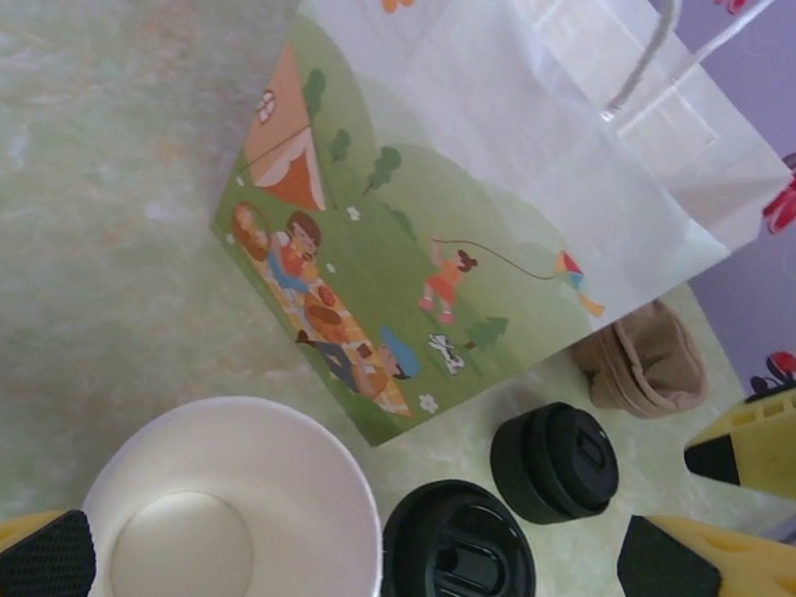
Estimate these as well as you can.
sideways move to the bag located at x=437, y=213 (centimeters; count right as positive) = +3.8
the bag located at x=437, y=213 along-axis offset from fingertips (centimeters) = 19.5
